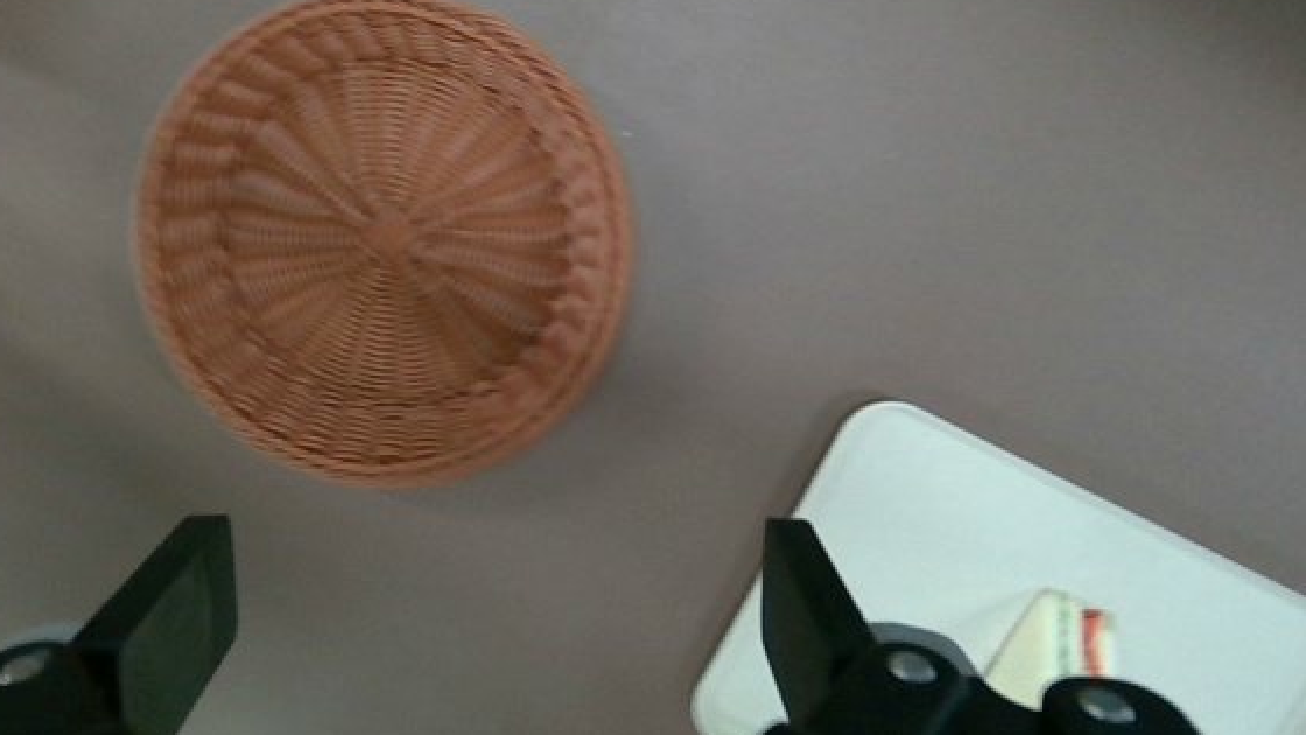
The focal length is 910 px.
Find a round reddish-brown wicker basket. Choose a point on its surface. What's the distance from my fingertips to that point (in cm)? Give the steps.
Where the fingertips would meet: pixel (505, 528), depth ≈ 16.3 cm
Round reddish-brown wicker basket: pixel (383, 208), depth ≈ 56.7 cm
Ahead = object depth - fingertip depth = 56.7 - 16.3 = 40.4 cm
Right of the fingertips ≈ -10.6 cm
Down from the fingertips ≈ -7.1 cm
Total distance = √(ahead² + right² + down²) = √(40.4² + (-10.6)² + (-7.1)²) = 42.4 cm
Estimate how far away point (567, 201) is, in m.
0.55
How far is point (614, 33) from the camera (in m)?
0.56
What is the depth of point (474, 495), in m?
0.60
